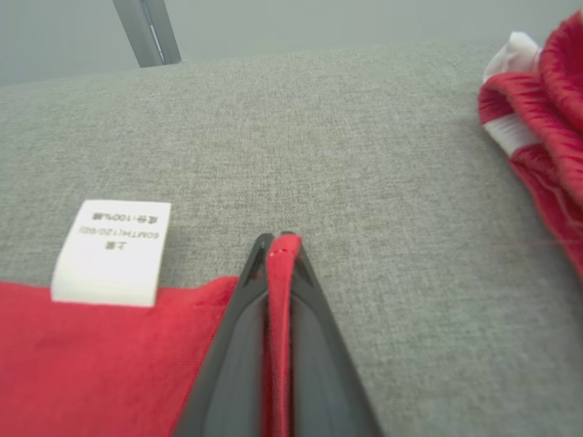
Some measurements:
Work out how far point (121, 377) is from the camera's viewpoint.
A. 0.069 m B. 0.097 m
A
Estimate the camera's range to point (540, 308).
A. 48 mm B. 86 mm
B
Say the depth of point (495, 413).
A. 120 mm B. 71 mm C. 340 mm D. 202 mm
B
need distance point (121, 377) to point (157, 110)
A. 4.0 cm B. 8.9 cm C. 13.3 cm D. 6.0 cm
C
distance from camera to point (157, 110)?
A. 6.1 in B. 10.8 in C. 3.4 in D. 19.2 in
A
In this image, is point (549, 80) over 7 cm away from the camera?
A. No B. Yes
B
